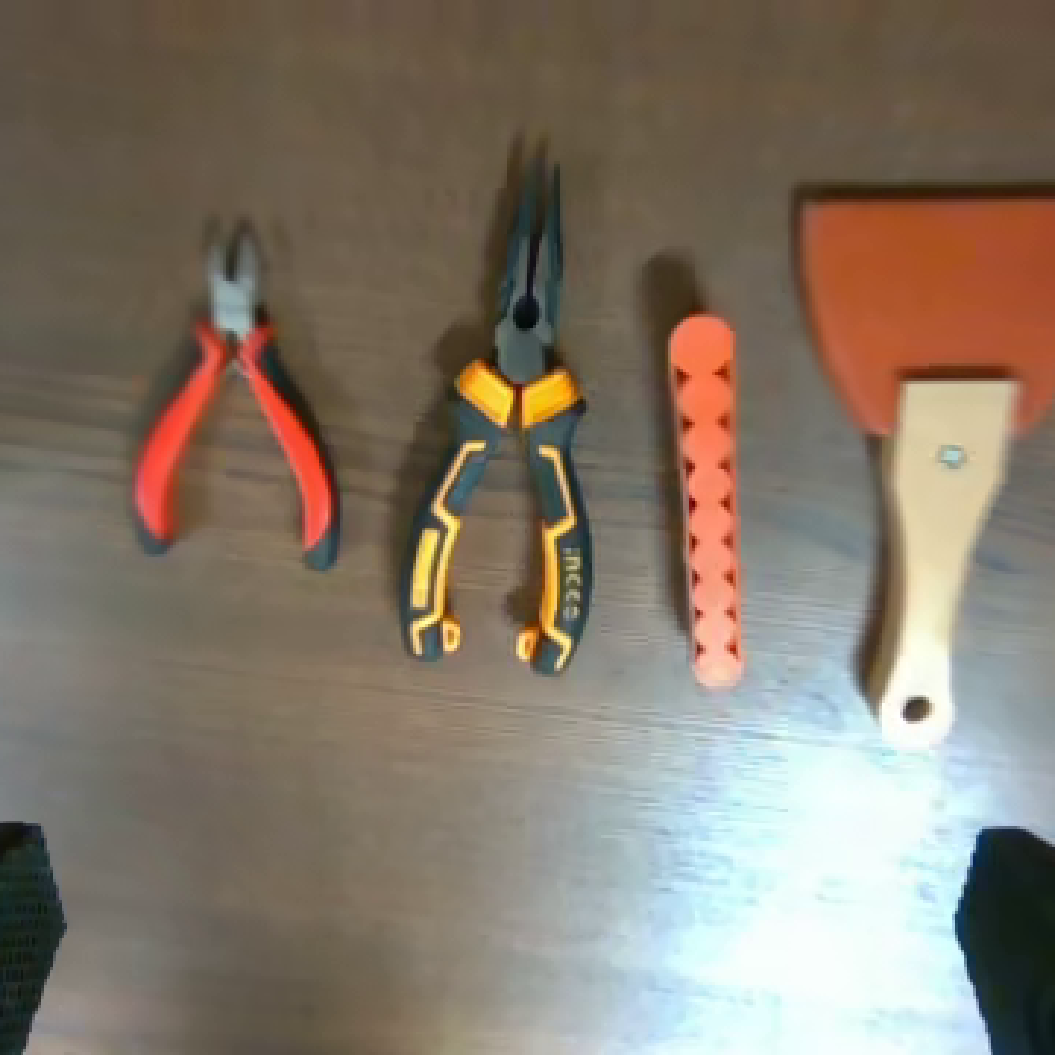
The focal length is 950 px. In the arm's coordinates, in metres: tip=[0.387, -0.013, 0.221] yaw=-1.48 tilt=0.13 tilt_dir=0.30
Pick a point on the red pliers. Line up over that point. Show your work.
Red pliers: at (230, 335)
Where the gripper would land: (522, 437)
Offset right in the picture ≈ -0.094 m
Offset up in the picture ≈ 0.030 m
Picture right, in the arm's axes = (cos(yaw), sin(yaw)) = (cos(-1.48), sin(-1.48)) = (0.091, -0.996)
Picture up, in the arm's axes = (-sin(yaw), cos(yaw)) = (0.996, 0.091)
Move = offset right × picture right + offset up × picture up = -0.094 × (0.091, -0.996) + 0.030 × (0.996, 0.091) = (0.021, 0.096) m
Goal = tip + move = (0.387, -0.013) + (0.021, 0.096) = (0.408, 0.083) m
Length of the move = √(0.021² + 0.096²) = 0.098 m
Lined up before the move (within 0.02 m)? 0.098 ≥ 0.02, so no
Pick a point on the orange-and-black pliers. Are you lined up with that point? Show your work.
Orange-and-black pliers: at (517, 394)
Where the gripper would land: (522, 437)
Offset right in the picture ≈ -0.002 m
Offset up in the picture ≈ 0.013 m
Picture right, in the arm's axes = (cos(yaw), sin(yaw)) = (cos(-1.48), sin(-1.48)) = (0.091, -0.996)
Picture up, in the arm's axes = (-sin(yaw), cos(yaw)) = (0.996, 0.091)
Move = offset right × picture right + offset up × picture up = -0.002 × (0.091, -0.996) + 0.013 × (0.996, 0.091) = (0.013, 0.003) m
Goal = tip + move = (0.387, -0.013) + (0.013, 0.003) = (0.400, -0.010) m
Length of the move = √(0.013² + 0.003²) = 0.013 m
Lined up (within 0.02 m)? 0.013 < 0.02, so yes
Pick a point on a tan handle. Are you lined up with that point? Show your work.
Tan handle: at (948, 449)
Where the gripper would land: (522, 437)
Offset right in the picture ≈ 0.133 m
Offset up in the picture ≈ -0.003 m
Picture right, in the arm's axes = (cos(yaw), sin(yaw)) = (cos(-1.48), sin(-1.48)) = (0.091, -0.996)
Picture up, in the arm's axes = (-sin(yaw), cos(yaw)) = (0.996, 0.091)
Move = offset right × picture right + offset up × picture up = 0.133 × (0.091, -0.996) + (-0.003) × (0.996, 0.091) = (0.009, -0.133) m
Goal = tip + move = (0.387, -0.013) + (0.009, -0.133) = (0.396, -0.146) m
Length of the move = √(0.009² + (-0.133)²) = 0.133 m
Lined up (within 0.02 m)? 0.133 ≥ 0.02, so no
